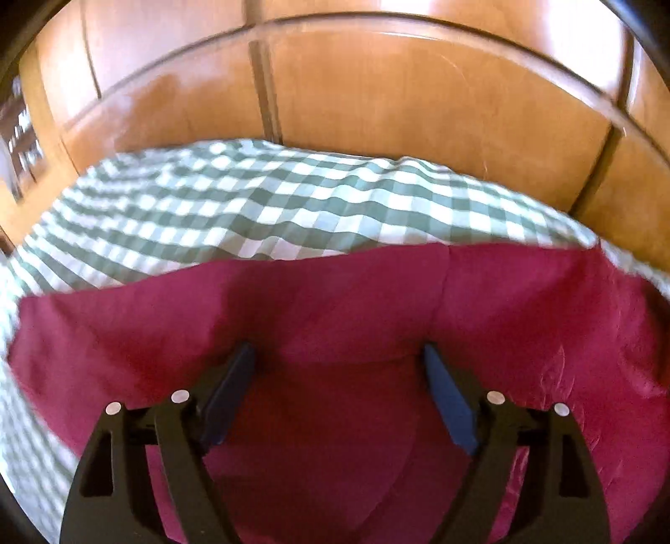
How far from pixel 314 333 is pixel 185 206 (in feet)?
0.559

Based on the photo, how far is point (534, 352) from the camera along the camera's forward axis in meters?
0.090

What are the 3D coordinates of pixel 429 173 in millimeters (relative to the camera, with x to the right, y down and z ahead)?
(77, -87, 187)

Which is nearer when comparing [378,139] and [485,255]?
[485,255]

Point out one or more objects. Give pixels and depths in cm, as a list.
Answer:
- maroon long-sleeved sweatshirt [335,317]: 11.0 cm
- green-and-white checked sheet [251,201]: 18.0 cm

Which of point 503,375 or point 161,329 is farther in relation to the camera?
point 161,329

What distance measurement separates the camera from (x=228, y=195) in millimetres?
189

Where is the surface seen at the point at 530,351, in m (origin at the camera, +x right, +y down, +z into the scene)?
(0.092, 0.034, 0.091)

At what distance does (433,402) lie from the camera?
92mm

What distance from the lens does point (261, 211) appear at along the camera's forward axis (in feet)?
0.564

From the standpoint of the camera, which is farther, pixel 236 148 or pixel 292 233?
pixel 236 148

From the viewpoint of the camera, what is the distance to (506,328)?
10.1 centimetres

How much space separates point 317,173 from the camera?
0.630ft

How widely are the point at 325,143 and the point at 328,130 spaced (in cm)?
1.7

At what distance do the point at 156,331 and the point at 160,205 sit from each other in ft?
0.476

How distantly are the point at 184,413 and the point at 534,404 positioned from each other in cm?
13.7

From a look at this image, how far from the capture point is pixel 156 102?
0.251m

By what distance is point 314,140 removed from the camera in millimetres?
271
